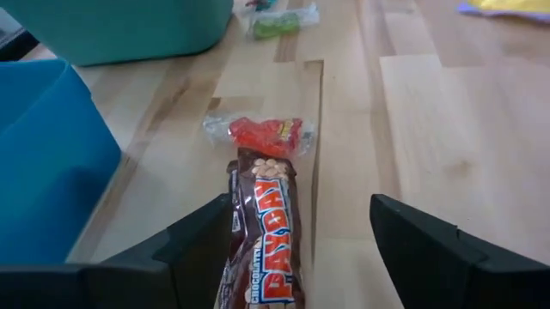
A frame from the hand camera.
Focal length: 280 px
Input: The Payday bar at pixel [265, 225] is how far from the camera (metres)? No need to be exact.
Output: 0.12 m.
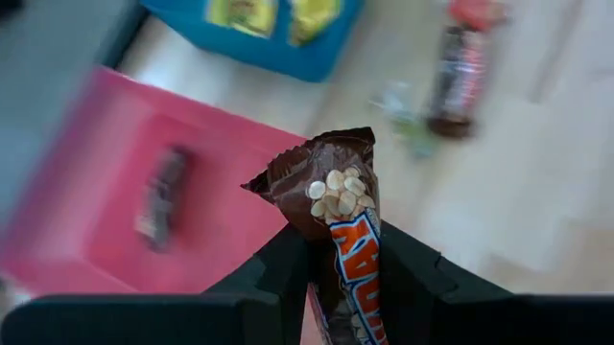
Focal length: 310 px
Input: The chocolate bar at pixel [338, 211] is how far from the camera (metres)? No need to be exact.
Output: 0.08 m.
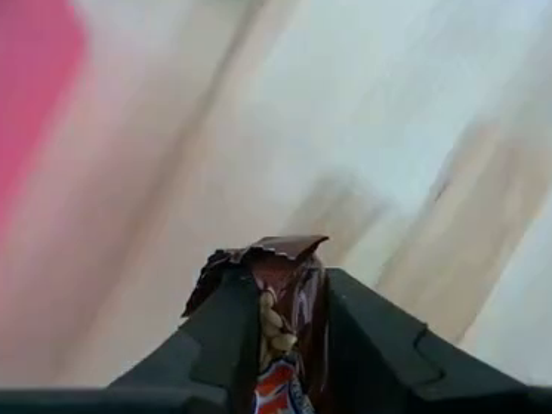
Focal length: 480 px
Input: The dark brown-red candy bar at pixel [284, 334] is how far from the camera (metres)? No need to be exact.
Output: 0.09 m.
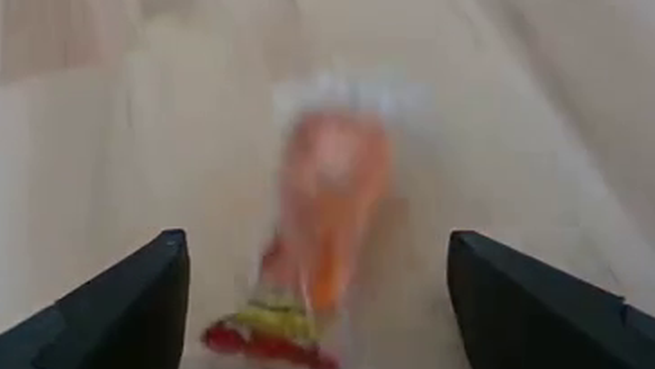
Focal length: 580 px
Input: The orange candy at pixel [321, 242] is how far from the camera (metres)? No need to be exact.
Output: 0.12 m.
